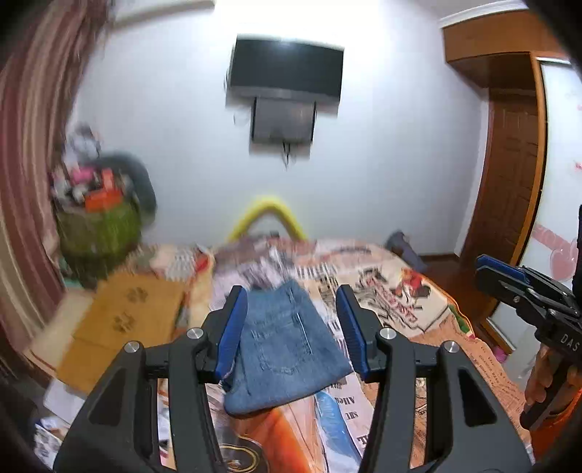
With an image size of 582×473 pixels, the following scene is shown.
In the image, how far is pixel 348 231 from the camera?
1.784m

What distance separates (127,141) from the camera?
119.2 centimetres

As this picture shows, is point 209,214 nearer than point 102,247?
No

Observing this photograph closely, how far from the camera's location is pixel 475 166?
5.655 feet

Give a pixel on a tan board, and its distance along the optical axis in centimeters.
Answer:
(123, 320), 49.9 centimeters

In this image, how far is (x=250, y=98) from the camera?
49.56 inches

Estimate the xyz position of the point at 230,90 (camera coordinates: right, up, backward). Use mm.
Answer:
(-390, 911, -1167)

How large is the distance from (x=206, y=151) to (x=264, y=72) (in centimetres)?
65.1

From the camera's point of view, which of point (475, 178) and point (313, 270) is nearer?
point (313, 270)

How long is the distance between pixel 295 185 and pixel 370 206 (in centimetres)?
64.0

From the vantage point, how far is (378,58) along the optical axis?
3.988 ft

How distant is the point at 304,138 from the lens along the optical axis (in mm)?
1358

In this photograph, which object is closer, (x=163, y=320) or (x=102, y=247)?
(x=163, y=320)

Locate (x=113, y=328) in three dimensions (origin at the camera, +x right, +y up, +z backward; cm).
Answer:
(-53.1, -27.7, -45.9)

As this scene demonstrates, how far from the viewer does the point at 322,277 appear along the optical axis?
774 millimetres

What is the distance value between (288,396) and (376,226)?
1693mm

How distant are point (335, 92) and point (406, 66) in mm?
770

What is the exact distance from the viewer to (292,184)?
155.0cm

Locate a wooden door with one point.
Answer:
(513,189)
